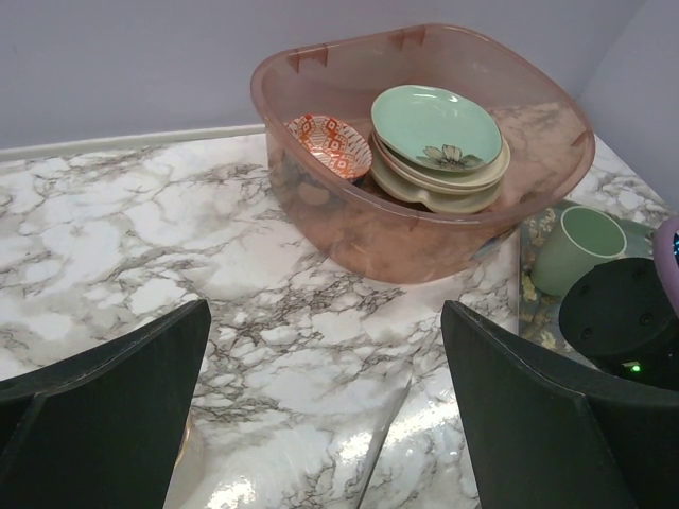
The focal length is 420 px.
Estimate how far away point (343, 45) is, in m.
0.538
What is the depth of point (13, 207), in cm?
49.6
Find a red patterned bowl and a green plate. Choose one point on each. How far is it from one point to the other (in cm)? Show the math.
Red patterned bowl: pixel (335, 143), depth ≈ 57.6 cm
Green plate: pixel (439, 129), depth ≈ 61.6 cm
Gap across the image ≈ 15.7 cm
Depth gap = 61.6 - 57.6 = 4.0 cm
Total distance = sqrt(gap across the image^2 + depth gap^2) = sqrt(15.7^2 + 4.0^2) = 16.2 cm
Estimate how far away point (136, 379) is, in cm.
9.8
